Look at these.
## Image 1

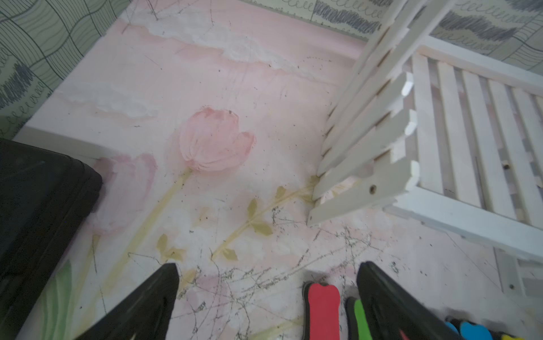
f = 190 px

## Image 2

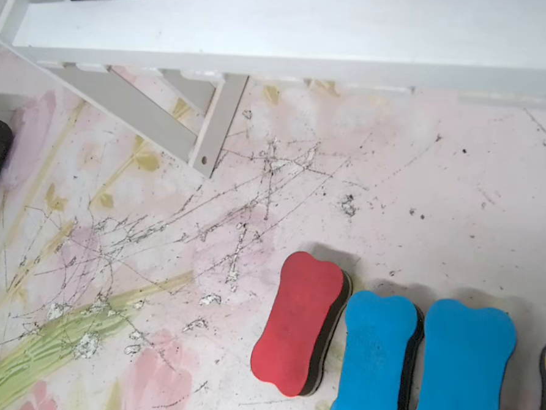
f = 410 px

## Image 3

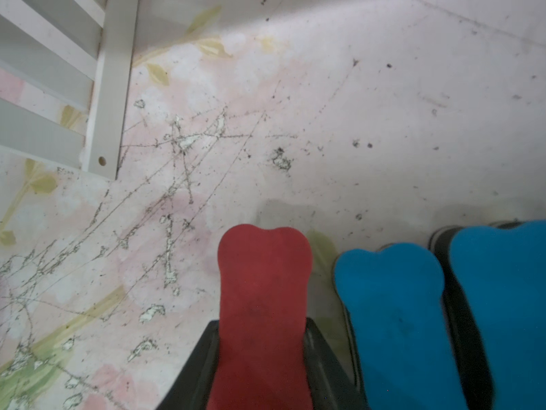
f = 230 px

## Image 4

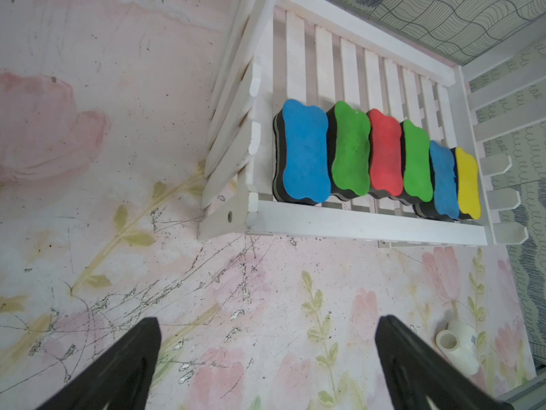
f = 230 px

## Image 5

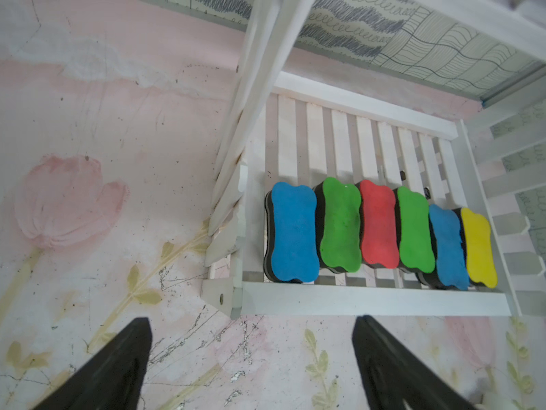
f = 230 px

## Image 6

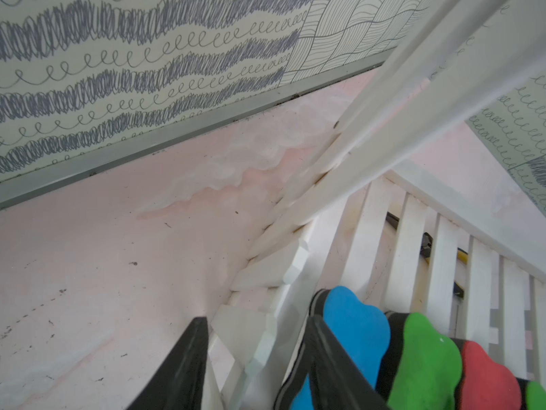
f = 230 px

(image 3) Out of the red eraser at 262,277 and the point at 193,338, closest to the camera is the red eraser at 262,277.
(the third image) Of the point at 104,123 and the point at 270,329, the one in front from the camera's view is the point at 270,329.
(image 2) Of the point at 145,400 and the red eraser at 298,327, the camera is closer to the red eraser at 298,327.
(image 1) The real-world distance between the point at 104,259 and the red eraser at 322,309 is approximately 24.8 cm.
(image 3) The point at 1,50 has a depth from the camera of 9.4 cm.
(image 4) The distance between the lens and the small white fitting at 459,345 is 36.5 cm.
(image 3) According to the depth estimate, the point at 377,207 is 11.3 cm from the camera.
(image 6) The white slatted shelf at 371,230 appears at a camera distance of 17.2 cm.
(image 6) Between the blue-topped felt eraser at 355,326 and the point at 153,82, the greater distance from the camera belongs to the point at 153,82.
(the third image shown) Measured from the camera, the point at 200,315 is 12.4 cm away.
